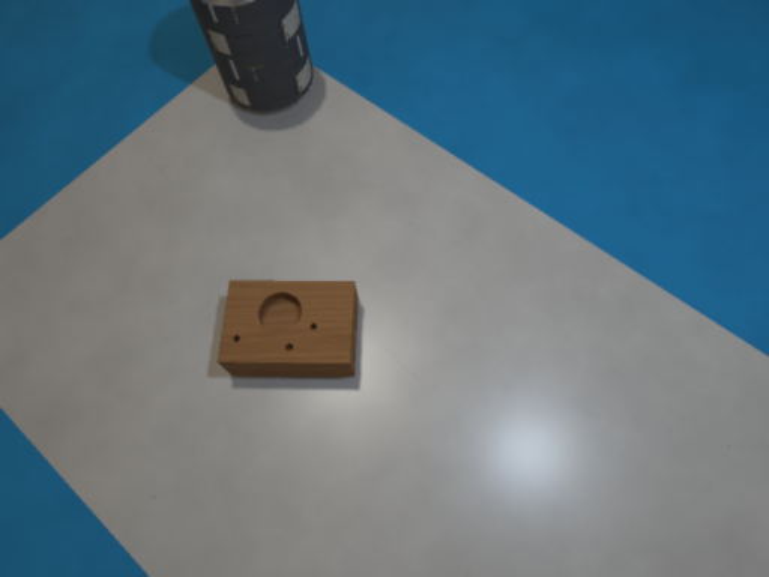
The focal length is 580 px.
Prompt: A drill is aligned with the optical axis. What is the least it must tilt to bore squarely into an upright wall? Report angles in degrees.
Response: 66 deg

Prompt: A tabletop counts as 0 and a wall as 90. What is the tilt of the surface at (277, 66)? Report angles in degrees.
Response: 90 deg

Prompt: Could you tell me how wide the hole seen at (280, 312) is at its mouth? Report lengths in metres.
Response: 0.028 meters

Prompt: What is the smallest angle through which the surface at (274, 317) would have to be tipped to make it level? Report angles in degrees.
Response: 0 deg

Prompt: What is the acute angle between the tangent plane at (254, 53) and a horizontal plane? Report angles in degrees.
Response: 90 deg

